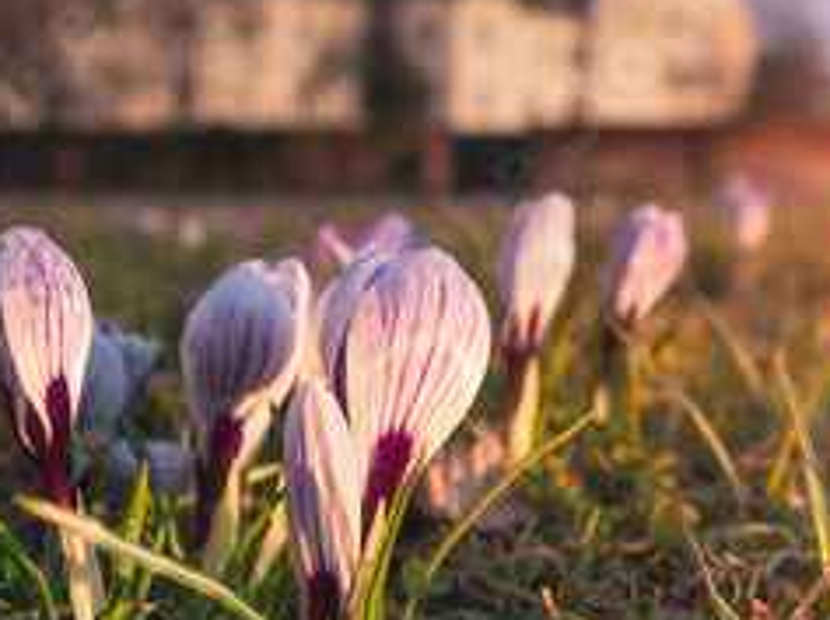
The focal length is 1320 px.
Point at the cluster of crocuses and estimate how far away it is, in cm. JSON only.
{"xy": [316, 376], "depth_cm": 34.3}
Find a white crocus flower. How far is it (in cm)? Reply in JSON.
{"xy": [239, 383], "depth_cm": 34.3}
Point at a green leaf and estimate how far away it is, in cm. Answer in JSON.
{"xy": [183, 583], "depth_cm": 34.1}
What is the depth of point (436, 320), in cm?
33.4
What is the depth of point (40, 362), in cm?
34.0
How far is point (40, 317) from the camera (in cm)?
33.8
